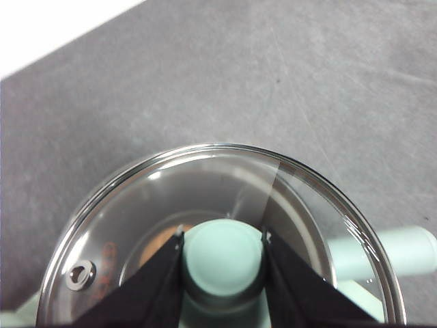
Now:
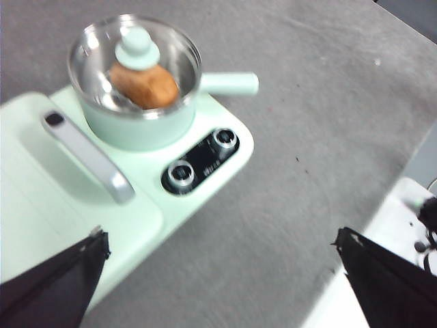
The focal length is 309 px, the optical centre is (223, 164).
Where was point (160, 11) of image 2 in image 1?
[209, 88]
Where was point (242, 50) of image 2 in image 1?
[338, 133]
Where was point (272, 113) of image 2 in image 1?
hidden
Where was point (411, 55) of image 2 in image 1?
out of view
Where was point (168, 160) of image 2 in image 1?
out of view
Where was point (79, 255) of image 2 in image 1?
on the gripper
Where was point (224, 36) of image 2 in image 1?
[307, 113]
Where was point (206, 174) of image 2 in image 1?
out of view
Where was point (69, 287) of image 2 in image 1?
on the gripper
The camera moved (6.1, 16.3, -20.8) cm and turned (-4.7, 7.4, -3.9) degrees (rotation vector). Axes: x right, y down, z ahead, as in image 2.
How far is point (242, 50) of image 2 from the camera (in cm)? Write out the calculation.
Same point in image 1: (338, 133)
Lens distortion: small
Corrected for the turn = (338, 133) rotated by (4.7, -7.4, 3.9) degrees = (298, 115)
Parallax in y = 115 - 50 = 65 px
Pixels from centre = 115 - 164 = -49 px
Depth = (focal length * move down - pixels from centre * move ahead) / parallax = (309 * 16.3 - (-49) * (-20.8)) / 65 = (5036.7 - 1019.2) / 65 = 4017.5 / 65 = 61.8 cm
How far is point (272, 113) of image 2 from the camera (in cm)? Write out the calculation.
Same point in image 1: hidden, so can't triangulate
Estimated depth ~ 56.6 cm
